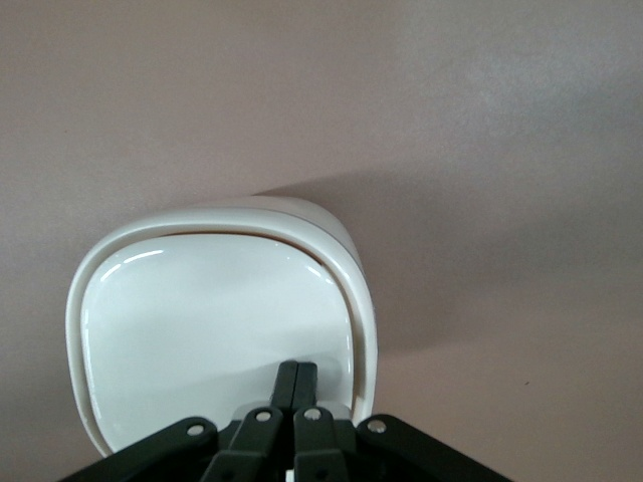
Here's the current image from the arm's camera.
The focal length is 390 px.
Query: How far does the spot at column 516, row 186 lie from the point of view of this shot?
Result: ~0.264 m.
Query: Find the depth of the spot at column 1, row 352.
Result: ~0.311 m.
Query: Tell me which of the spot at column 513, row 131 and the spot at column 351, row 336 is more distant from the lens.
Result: The spot at column 513, row 131.
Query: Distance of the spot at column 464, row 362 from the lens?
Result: ~0.292 m.
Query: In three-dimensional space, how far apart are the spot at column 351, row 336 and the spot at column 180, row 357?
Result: ~0.068 m.
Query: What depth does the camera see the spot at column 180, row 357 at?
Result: ~0.152 m.
